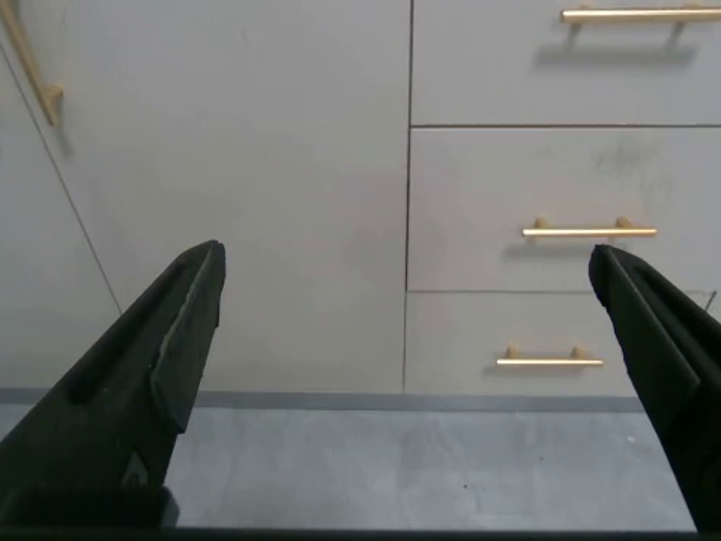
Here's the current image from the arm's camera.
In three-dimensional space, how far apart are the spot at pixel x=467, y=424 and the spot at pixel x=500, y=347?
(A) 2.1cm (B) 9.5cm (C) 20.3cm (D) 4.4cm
(C) 20.3cm
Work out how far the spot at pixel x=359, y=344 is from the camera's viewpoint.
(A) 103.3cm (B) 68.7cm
(B) 68.7cm
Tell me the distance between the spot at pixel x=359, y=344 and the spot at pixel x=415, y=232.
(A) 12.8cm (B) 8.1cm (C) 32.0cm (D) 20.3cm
(D) 20.3cm
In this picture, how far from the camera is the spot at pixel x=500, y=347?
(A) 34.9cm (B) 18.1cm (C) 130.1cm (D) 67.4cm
(D) 67.4cm
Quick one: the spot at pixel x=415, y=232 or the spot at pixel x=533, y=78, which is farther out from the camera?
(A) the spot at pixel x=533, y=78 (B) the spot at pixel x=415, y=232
(B) the spot at pixel x=415, y=232
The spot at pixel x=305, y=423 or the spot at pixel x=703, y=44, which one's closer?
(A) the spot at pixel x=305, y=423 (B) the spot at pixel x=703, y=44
(B) the spot at pixel x=703, y=44
